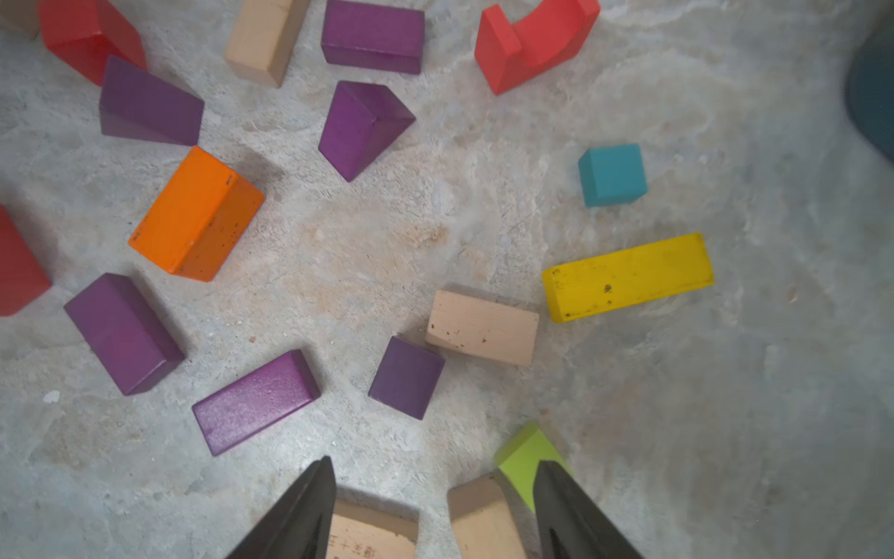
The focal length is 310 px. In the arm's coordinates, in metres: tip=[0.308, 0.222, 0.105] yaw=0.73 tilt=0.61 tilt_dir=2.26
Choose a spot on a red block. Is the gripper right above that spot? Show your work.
Red block: pixel (88, 31)
Spot straight below the gripper: (436, 405)
Error right in the image ≈ -0.186 m
Error up in the image ≈ 0.185 m
Image right, in the arm's axes = (cos(yaw), sin(yaw)) = (cos(0.73), sin(0.73)) = (0.745, 0.667)
Image up, in the arm's axes = (-sin(yaw), cos(yaw)) = (-0.667, 0.745)
Move = error right × image right + error up × image up = -0.186 × (0.745, 0.667) + 0.185 × (-0.667, 0.745) = (-0.262, 0.014) m
Target = tip + move = (0.308, 0.222) + (-0.262, 0.014) = (0.046, 0.236) m
Distance to move = √((-0.262)² + 0.014²) = 0.262 m
Lined up (within 0.02 m)? 0.262 ≥ 0.02, so no
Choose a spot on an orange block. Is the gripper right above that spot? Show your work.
Orange block: pixel (203, 210)
Spot straight below the gripper: (436, 405)
Error right in the image ≈ -0.120 m
Error up in the image ≈ 0.095 m
Image right, in the arm's axes = (cos(yaw), sin(yaw)) = (cos(0.73), sin(0.73)) = (0.745, 0.667)
Image up, in the arm's axes = (-sin(yaw), cos(yaw)) = (-0.667, 0.745)
Move = error right × image right + error up × image up = -0.120 × (0.745, 0.667) + 0.095 × (-0.667, 0.745) = (-0.153, -0.009) m
Target = tip + move = (0.308, 0.222) + (-0.153, -0.009) = (0.155, 0.213) m
Distance to move = √((-0.153)² + (-0.009)²) = 0.153 m
Lined up (within 0.02 m)? 0.153 ≥ 0.02, so no
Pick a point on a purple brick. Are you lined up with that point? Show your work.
Purple brick: pixel (138, 352)
Spot straight below the gripper: (436, 405)
Error right in the image ≈ -0.161 m
Error up in the image ≈ 0.029 m
Image right, in the arm's axes = (cos(yaw), sin(yaw)) = (cos(0.73), sin(0.73)) = (0.745, 0.667)
Image up, in the arm's axes = (-sin(yaw), cos(yaw)) = (-0.667, 0.745)
Move = error right × image right + error up × image up = -0.161 × (0.745, 0.667) + 0.029 × (-0.667, 0.745) = (-0.139, -0.086) m
Target = tip + move = (0.308, 0.222) + (-0.139, -0.086) = (0.169, 0.136) m
Distance to move = √((-0.139)² + (-0.086)²) = 0.163 m
Lined up (within 0.02 m)? 0.163 ≥ 0.02, so no
